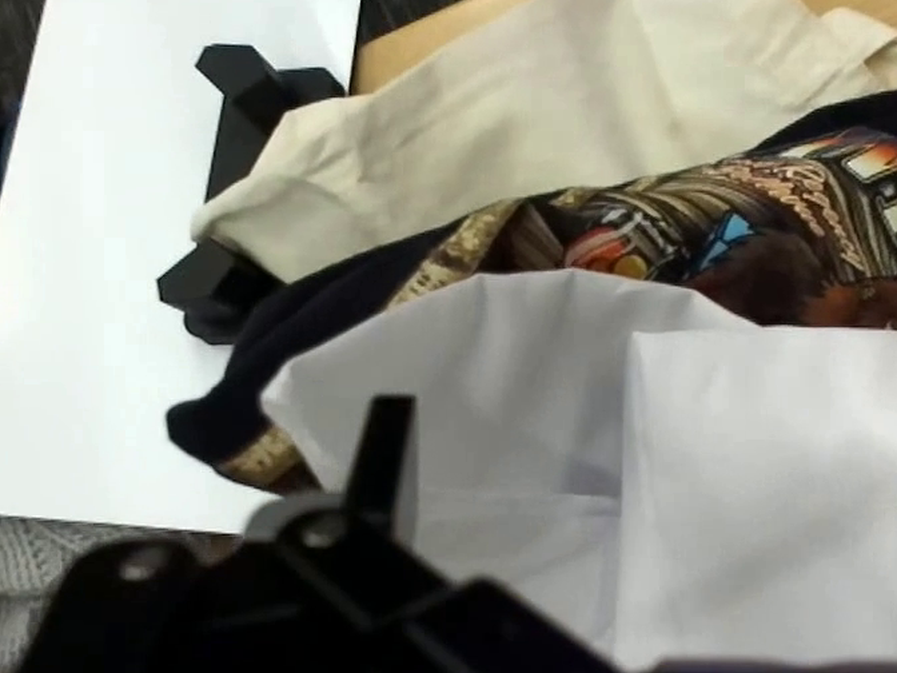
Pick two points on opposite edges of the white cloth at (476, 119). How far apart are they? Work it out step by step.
Real span: about 26.2 cm
Edges: (222, 192), (854, 12)
Span in pixels = sqrt((854 - 222)^2 + (192 - 12)^2) = 657 px
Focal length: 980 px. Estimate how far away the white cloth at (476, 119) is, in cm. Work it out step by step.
Depth = focal length * real span / span in pixels = 980 * 26.2 / 657 = 39.1 cm
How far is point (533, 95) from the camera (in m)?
0.373
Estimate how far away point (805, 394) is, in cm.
24.9
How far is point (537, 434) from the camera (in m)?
0.278
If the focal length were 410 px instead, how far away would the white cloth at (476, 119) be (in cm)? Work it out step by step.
Depth = focal length * real span / span in pixels = 410 * 26.2 / 657 = 16.4 cm
